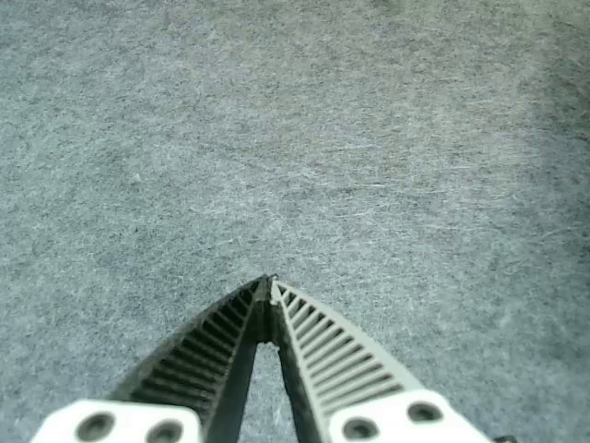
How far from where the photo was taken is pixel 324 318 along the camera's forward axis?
10.5 centimetres

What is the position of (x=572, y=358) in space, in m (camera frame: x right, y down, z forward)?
(0.108, 0.054, 0.163)

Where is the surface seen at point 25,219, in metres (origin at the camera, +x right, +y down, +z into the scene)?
(-0.138, -0.001, 0.214)

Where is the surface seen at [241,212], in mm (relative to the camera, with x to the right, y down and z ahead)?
(-27, -4, 205)

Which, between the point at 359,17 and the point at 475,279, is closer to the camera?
the point at 475,279

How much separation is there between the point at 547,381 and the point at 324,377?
0.396 ft

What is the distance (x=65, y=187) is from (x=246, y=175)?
96 mm

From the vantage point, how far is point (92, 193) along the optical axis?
0.715 feet

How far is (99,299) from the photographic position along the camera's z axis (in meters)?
0.191

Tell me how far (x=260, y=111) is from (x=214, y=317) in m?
0.154

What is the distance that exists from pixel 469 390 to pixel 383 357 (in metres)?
0.093

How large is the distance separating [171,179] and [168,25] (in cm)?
12.3

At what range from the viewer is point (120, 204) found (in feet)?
0.701

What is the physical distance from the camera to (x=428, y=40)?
0.818ft

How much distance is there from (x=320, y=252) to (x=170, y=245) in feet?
0.237

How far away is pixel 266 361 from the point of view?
171mm

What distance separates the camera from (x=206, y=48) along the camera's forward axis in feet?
0.860

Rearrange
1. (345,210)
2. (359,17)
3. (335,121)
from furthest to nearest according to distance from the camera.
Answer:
1. (359,17)
2. (335,121)
3. (345,210)

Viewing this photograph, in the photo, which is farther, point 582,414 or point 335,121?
point 335,121

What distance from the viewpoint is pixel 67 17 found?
0.948 feet

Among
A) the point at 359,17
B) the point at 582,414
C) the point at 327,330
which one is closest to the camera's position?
the point at 327,330

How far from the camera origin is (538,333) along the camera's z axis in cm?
16.8

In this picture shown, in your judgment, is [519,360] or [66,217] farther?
[66,217]
